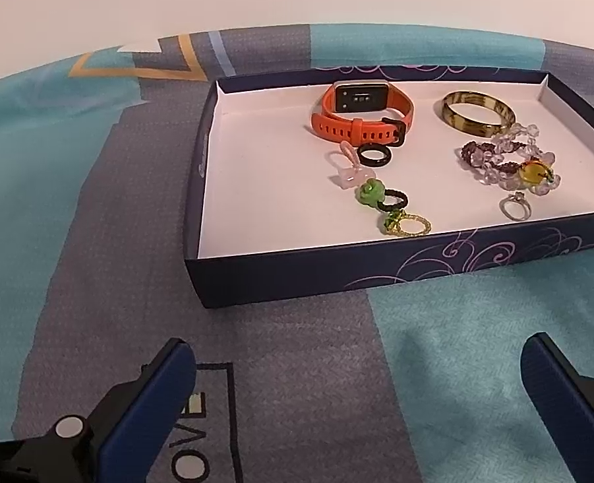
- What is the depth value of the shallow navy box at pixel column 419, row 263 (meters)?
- 0.173 m.
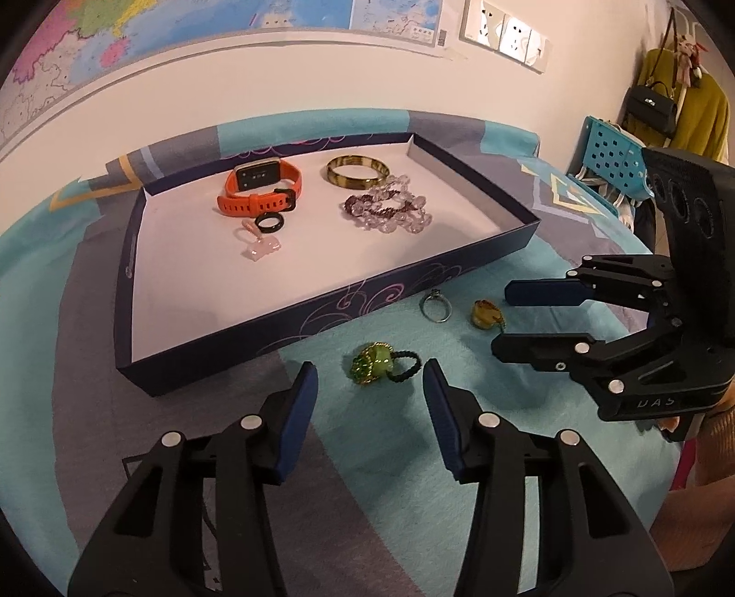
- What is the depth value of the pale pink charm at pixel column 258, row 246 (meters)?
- 0.177 m.
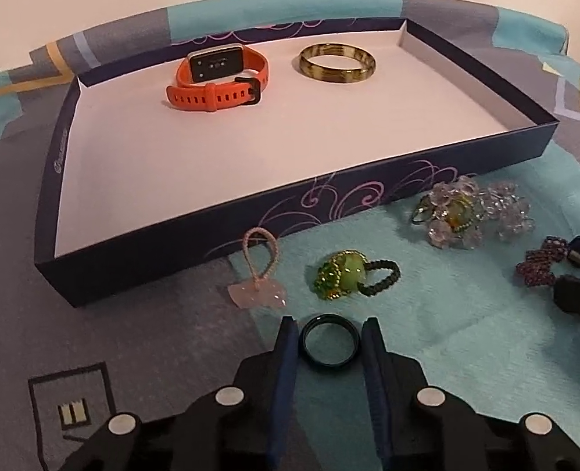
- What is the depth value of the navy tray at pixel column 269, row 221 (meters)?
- 0.144 m.
